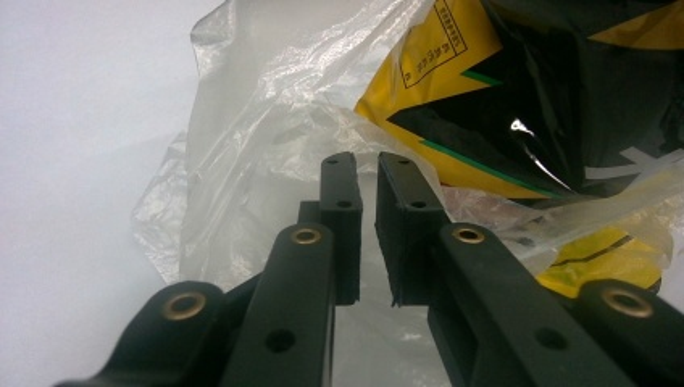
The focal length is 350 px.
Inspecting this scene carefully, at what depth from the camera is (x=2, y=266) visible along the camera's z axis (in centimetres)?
13.2

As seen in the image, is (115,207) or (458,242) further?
(115,207)

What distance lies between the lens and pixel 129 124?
0.644ft

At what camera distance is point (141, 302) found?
13.2 centimetres

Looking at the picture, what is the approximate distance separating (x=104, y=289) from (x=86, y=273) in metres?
0.011

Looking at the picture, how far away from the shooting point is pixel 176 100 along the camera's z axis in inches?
8.62

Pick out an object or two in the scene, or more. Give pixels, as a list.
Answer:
- bag film (266, 121)

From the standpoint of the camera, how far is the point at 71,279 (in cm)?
13.3

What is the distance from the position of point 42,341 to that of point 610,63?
190 mm

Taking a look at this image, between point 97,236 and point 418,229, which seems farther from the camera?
point 97,236

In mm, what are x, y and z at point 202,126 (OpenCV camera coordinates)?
(-79, -38, 197)

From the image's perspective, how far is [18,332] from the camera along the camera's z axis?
118mm

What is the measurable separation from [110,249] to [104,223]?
15 millimetres

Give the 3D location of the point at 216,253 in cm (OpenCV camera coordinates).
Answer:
(-5.2, 2.5, 14.4)

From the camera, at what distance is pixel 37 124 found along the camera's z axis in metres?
0.184

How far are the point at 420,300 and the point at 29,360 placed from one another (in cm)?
12.7

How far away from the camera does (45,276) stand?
132mm

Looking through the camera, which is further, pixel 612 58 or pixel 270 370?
pixel 612 58
